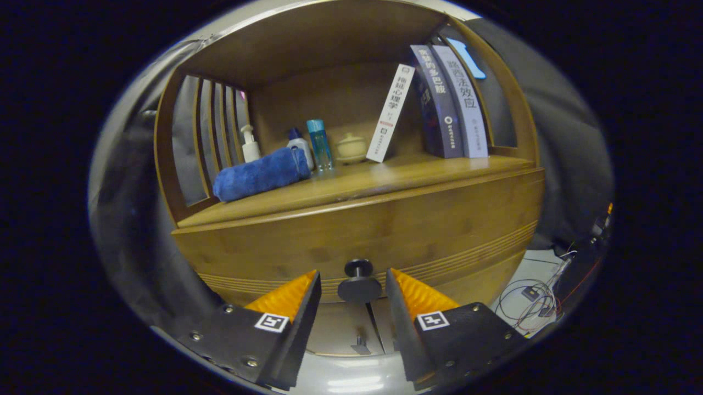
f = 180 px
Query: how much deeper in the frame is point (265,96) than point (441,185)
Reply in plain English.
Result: The gap is 26 centimeters.
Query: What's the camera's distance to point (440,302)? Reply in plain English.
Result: Maybe 8 centimeters.
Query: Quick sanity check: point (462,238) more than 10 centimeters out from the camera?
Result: yes
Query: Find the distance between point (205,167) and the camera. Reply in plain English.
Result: Roughly 25 centimeters.
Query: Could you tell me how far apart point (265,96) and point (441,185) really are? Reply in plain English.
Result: 58 centimeters or so.
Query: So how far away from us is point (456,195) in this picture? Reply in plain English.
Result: Estimated at 15 centimeters.
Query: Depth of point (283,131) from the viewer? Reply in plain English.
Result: It's about 46 centimeters away.
